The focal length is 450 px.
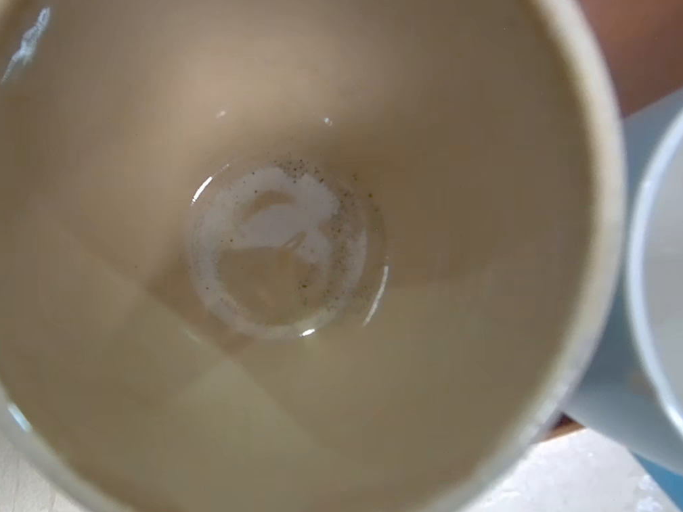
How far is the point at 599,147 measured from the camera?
58mm

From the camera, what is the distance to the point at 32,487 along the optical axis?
0.167 metres

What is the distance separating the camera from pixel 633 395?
0.294 feet

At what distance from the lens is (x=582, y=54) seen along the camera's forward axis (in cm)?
5.8

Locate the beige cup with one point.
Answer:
(259, 222)

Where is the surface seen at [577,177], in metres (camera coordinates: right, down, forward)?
(0.027, -0.009, 0.061)

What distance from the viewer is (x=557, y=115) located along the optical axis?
0.205 ft

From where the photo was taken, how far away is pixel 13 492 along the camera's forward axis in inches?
6.55

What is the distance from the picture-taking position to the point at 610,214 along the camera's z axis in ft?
0.190

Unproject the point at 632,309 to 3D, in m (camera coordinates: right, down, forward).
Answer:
(0.047, 0.009, 0.086)

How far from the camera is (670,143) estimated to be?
8.8 centimetres
